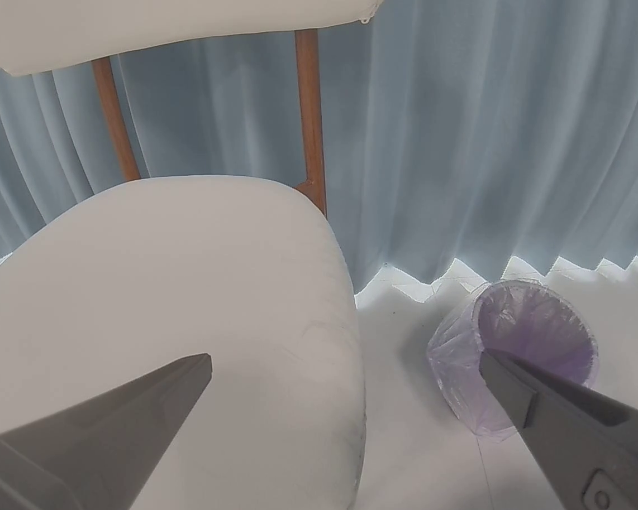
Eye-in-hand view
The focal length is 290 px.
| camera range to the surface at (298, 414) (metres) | 0.150 |
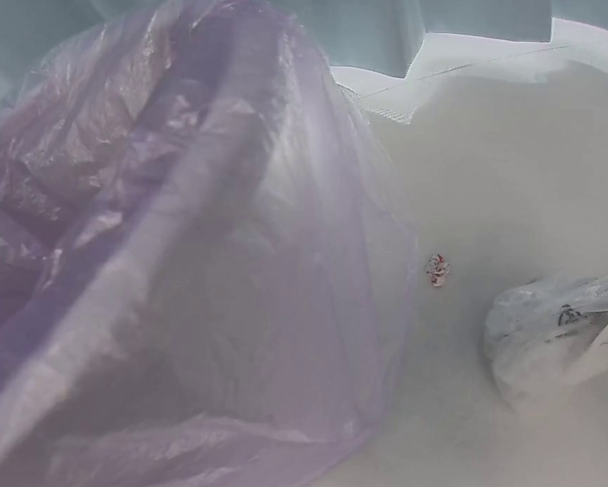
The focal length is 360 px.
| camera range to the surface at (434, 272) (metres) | 0.319 |
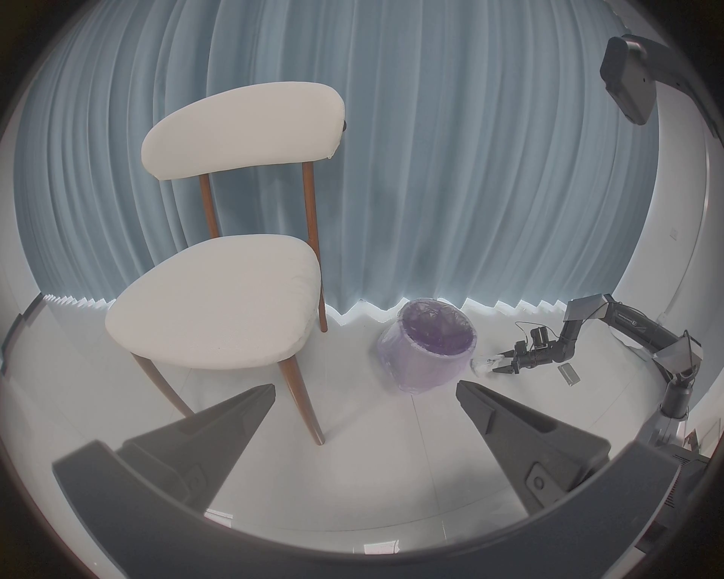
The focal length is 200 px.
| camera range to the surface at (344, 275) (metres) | 0.766 |
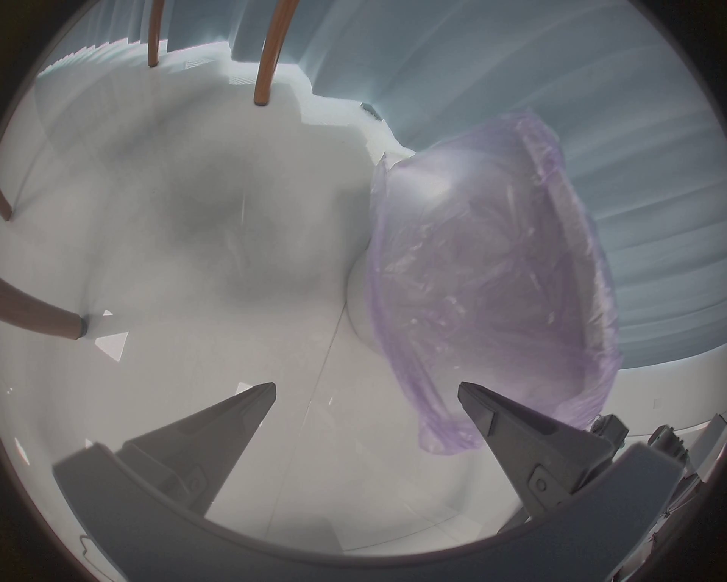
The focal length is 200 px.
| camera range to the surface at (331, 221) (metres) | 0.287 |
